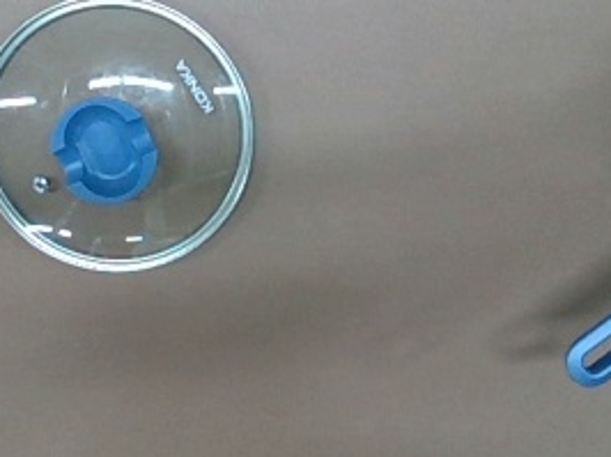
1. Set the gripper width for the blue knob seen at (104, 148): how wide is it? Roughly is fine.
Around 52mm.
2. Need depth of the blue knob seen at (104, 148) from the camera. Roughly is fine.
Around 497mm.
